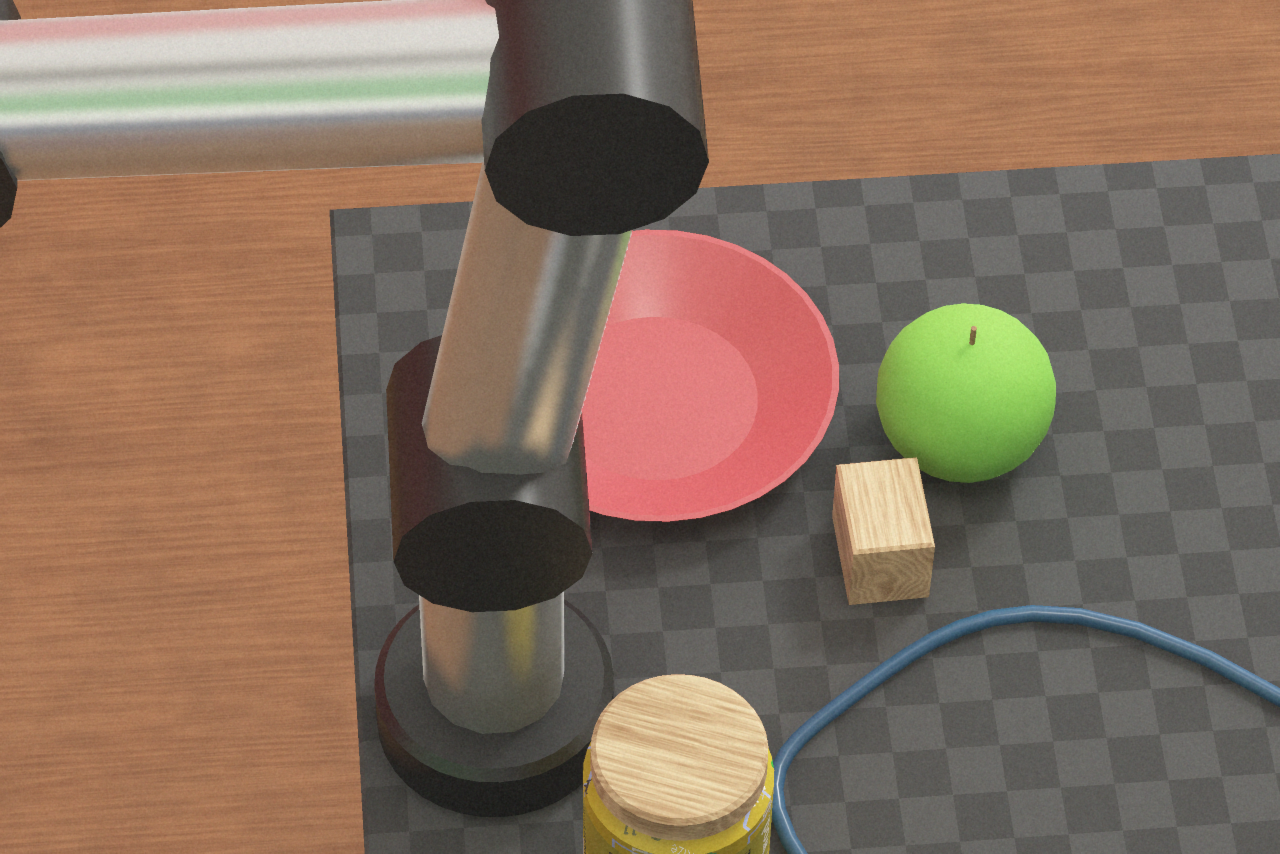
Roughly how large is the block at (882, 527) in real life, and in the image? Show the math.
Actual size ≈ 5.9 cm
Opposite edges: (876, 461), (890, 600)
Size in the image = √((890 - 876)² + (600 - 461)²) = 140 px
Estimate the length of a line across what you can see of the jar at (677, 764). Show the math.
Actual size ≈ 7.1 cm
Opposite edges: (584, 764), (772, 764)
Size in the image = 772 - 584 = 188 px
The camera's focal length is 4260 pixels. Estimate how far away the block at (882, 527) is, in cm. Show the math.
Distance = focal length × actual size / size in the image = 4260 × 5.9 / 140 = 179.5 cm
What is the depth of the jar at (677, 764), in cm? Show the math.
Distance = focal length × actual size / size in the image = 4260 × 7.1 / 188 = 160.9 cm
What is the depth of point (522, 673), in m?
1.684
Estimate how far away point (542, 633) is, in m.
1.670
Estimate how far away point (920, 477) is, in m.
1.786
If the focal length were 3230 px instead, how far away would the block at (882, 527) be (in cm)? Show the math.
Distance = focal length × actual size / size in the image = 3230 × 5.9 / 140 = 136.1 cm
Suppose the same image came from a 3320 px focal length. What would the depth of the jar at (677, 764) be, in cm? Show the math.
Distance = focal length × actual size / size in the image = 3320 × 7.1 / 188 = 125.4 cm
